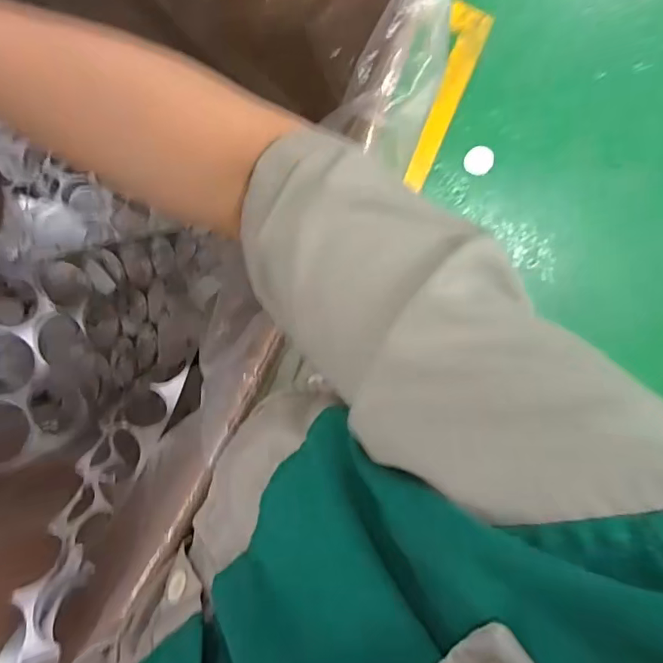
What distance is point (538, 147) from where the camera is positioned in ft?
3.588

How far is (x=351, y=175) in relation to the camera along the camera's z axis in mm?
218

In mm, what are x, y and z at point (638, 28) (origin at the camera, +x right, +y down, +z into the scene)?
(642, -646, 1093)

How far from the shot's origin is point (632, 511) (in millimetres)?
126

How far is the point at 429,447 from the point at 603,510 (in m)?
0.043

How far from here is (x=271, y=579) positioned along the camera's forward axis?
0.198 m

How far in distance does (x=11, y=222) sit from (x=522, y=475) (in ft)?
2.480

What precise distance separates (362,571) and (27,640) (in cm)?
27.7

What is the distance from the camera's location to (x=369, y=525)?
0.541 ft

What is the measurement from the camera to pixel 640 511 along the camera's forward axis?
0.412ft

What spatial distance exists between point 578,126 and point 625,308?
563mm

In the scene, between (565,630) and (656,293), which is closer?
(565,630)

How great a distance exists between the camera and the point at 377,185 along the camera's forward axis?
8.62 inches

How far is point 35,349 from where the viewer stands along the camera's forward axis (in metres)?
0.412

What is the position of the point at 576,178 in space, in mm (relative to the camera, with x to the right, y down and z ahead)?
(532, -339, 1133)

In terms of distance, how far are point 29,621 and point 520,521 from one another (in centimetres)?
33.6

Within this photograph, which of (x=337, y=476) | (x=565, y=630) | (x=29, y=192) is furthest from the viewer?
(x=29, y=192)

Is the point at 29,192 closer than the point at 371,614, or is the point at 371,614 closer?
the point at 371,614

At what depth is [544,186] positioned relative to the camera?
113.1 cm

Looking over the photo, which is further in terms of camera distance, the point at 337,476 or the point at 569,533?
the point at 337,476

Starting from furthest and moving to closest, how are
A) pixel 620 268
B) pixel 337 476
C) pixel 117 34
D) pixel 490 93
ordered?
pixel 620 268 → pixel 490 93 → pixel 117 34 → pixel 337 476

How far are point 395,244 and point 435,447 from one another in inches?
3.30

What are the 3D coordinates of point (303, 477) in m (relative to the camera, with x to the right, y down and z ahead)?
(-0.013, 0.059, 0.198)
